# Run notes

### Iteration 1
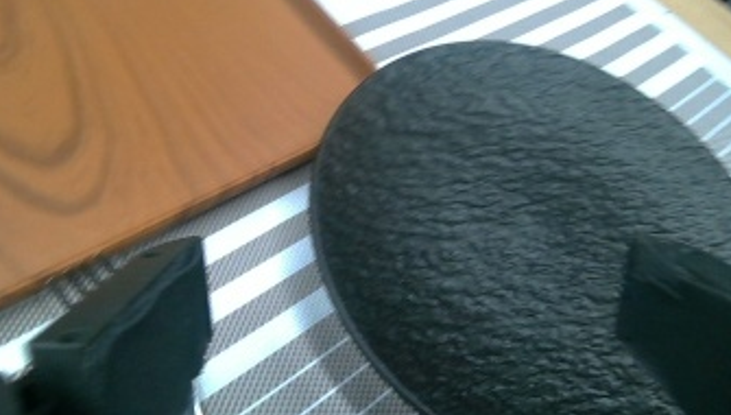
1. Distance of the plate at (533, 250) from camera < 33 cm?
Yes
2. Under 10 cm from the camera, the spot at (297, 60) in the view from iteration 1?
No

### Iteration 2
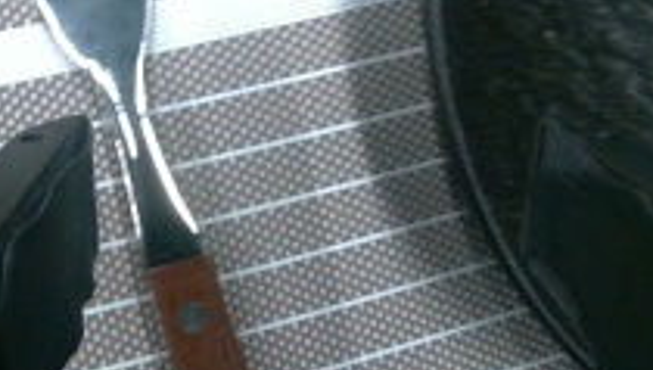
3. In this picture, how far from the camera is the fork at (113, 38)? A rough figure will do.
The picture puts the fork at (113, 38) at a depth of 14 cm.
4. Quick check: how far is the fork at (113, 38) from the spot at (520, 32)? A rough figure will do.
Going straight from the fork at (113, 38) to the spot at (520, 32) covers 9 cm.
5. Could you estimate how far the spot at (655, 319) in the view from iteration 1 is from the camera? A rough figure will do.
The spot at (655, 319) in the view from iteration 1 lies at roughly 8 cm from the camera.
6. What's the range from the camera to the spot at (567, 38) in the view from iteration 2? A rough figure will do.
The camera sees the spot at (567, 38) in the view from iteration 2 at a depth of 15 cm.

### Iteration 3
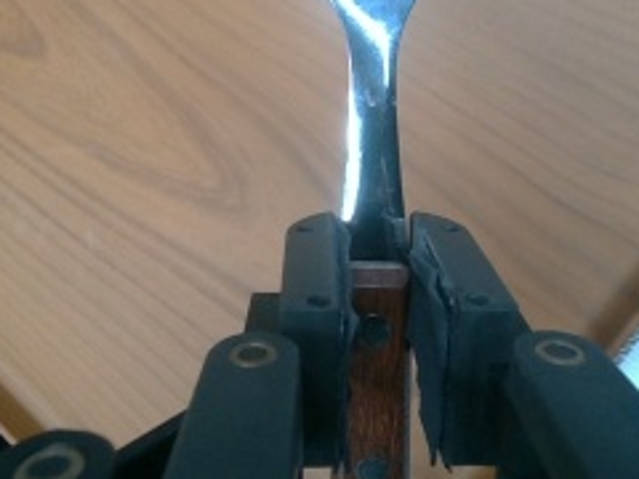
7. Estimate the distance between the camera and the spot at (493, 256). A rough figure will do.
In this image, the depth of the spot at (493, 256) is roughly 18 cm.
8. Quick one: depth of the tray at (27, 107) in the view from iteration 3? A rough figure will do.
The picture puts the tray at (27, 107) in the view from iteration 3 at a depth of 23 cm.

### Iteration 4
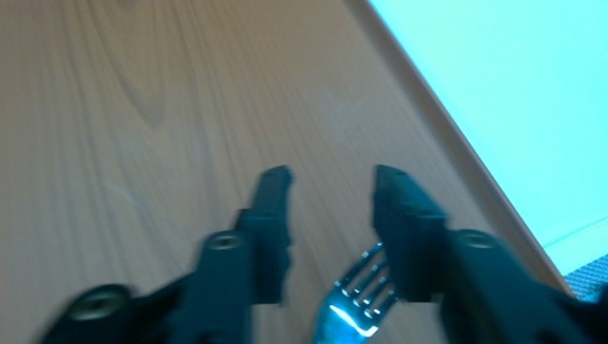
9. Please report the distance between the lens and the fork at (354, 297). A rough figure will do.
In camera coordinates, the fork at (354, 297) has a depth of 14 cm.
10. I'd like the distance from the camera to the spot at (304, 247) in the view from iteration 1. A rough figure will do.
The spot at (304, 247) in the view from iteration 1 has a depth from the camera of 20 cm.
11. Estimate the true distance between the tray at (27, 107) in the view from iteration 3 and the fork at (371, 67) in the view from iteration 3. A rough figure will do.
The segment joining the tray at (27, 107) in the view from iteration 3 and the fork at (371, 67) in the view from iteration 3 has a length of 18 cm.
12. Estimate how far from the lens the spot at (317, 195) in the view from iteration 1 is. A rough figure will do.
The camera sees the spot at (317, 195) in the view from iteration 1 at a depth of 19 cm.
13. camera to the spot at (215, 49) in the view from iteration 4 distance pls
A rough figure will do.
The spot at (215, 49) in the view from iteration 4 appears at a camera distance of 20 cm.
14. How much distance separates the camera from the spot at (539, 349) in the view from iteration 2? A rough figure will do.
The spot at (539, 349) in the view from iteration 2 sits 17 cm from the camera.
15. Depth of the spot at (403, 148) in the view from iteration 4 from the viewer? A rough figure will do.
The estimated depth of the spot at (403, 148) in the view from iteration 4 from the camera is 18 cm.
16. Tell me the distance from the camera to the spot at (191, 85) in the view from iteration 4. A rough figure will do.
The range from the camera to the spot at (191, 85) in the view from iteration 4 is 19 cm.
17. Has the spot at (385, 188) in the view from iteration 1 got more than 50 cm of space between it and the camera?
No
